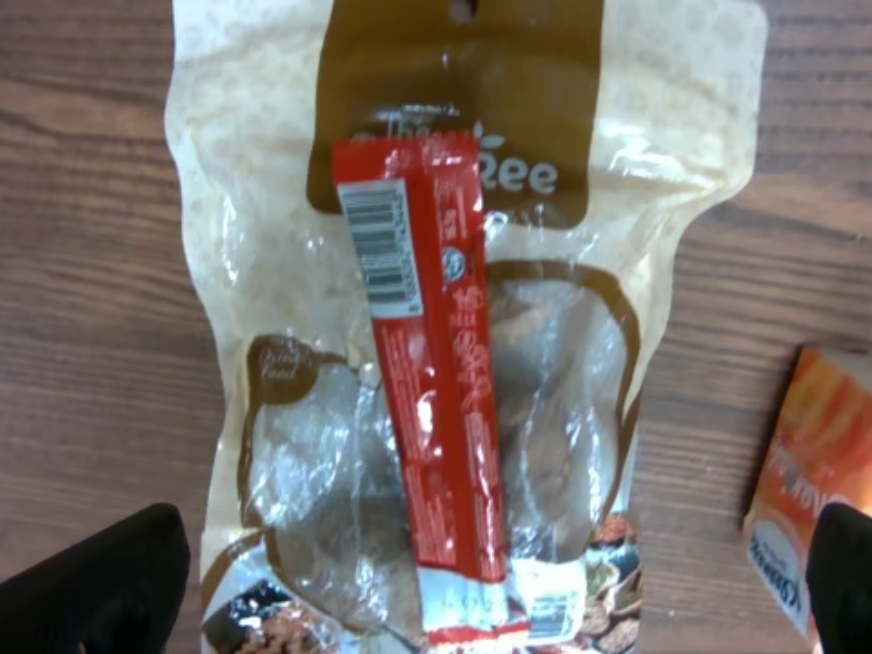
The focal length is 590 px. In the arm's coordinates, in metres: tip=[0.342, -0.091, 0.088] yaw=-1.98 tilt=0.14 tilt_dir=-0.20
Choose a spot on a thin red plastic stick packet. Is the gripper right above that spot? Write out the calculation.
Thin red plastic stick packet: at (440, 364)
Going straight down, the gripper lands at: (491, 388)
Offset right in the picture ≈ -0.013 m
Offset up in the picture ≈ 0.007 m
Picture right, in the arm's axes = (cos(yaw), sin(yaw)) = (cos(-1.98), sin(-1.98)) = (-0.398, -0.917)
Picture up, in the arm's axes = (-sin(yaw), cos(yaw)) = (0.917, -0.398)
Move = offset right × picture right + offset up × picture up = -0.013 × (-0.398, -0.917) + 0.007 × (0.917, -0.398) = (0.012, 0.009) m
New position = tip + move = (0.342, -0.091) + (0.012, 0.009) = (0.354, -0.082) m
Length of the move = √(0.012² + 0.009²) = 0.015 m
Lined up (within 0.02 m)? 0.015 < 0.02, so yes
